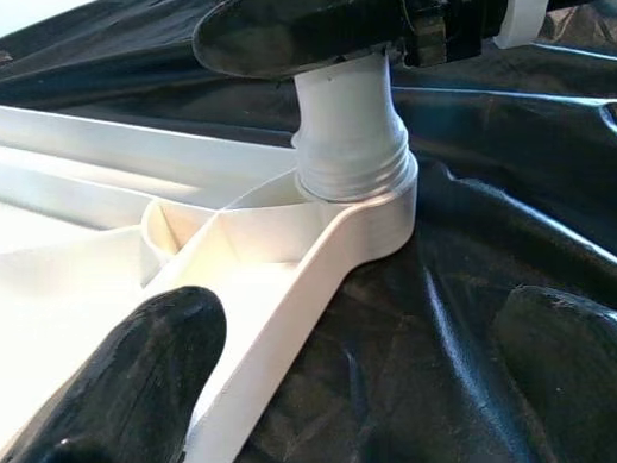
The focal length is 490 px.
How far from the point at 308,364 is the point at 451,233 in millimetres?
82

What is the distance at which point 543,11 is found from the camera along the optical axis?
14.8cm

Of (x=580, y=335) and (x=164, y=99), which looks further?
(x=164, y=99)

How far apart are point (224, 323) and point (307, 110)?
0.102m

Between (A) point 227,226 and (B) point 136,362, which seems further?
(A) point 227,226

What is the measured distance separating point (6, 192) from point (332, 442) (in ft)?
0.796

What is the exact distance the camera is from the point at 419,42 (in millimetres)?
150

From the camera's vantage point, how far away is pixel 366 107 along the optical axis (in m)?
0.173

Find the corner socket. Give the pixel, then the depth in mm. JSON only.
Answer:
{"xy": [353, 198], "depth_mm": 190}

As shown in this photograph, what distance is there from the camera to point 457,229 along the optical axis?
20.3 centimetres

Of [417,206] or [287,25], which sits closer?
[287,25]

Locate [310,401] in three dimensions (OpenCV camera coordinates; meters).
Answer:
(0.001, 0.058, 0.162)

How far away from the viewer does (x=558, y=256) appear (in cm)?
18.1

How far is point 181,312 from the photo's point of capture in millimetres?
84

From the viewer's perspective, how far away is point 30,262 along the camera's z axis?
21.8 cm

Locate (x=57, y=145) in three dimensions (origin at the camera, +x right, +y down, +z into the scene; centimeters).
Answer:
(-15.1, -5.2, 29.7)

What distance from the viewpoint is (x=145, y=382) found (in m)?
0.070

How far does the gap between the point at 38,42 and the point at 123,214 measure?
33.9 cm
